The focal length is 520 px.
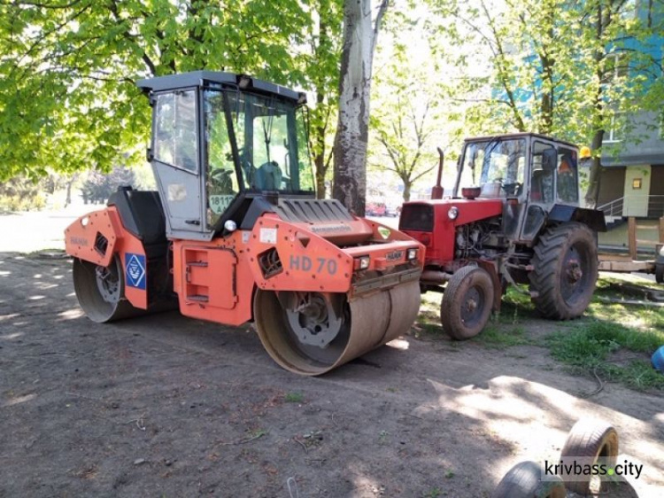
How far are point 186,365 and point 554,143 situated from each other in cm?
617

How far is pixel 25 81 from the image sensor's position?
915cm

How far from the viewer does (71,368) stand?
4.98 meters

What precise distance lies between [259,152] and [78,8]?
21.3 feet

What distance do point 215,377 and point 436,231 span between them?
3.66 meters

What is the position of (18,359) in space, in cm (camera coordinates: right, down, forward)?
(-315, 111, 520)

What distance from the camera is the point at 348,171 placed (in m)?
7.60

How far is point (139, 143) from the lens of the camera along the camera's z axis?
12.7 metres

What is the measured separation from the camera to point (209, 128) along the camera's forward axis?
5.30m

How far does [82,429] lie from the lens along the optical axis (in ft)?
12.1

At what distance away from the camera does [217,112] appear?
209 inches

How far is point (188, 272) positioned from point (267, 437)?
2517 millimetres

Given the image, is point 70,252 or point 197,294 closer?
point 197,294

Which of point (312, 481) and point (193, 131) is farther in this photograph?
point (193, 131)

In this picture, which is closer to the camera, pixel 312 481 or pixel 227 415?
pixel 312 481

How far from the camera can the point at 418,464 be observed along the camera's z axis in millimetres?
3268

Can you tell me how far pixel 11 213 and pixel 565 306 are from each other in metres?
34.2

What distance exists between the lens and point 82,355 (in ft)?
17.7

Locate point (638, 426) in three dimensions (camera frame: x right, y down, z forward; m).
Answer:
(2.33, 1.35, 3.93)

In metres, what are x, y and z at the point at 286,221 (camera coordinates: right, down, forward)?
(-0.43, -0.26, 4.89)

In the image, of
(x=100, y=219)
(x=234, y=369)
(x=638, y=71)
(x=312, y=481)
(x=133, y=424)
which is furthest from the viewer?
(x=638, y=71)

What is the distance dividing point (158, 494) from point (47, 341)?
12.1 ft

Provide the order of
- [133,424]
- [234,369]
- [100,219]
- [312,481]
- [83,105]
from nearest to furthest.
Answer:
[312,481] → [133,424] → [234,369] → [100,219] → [83,105]
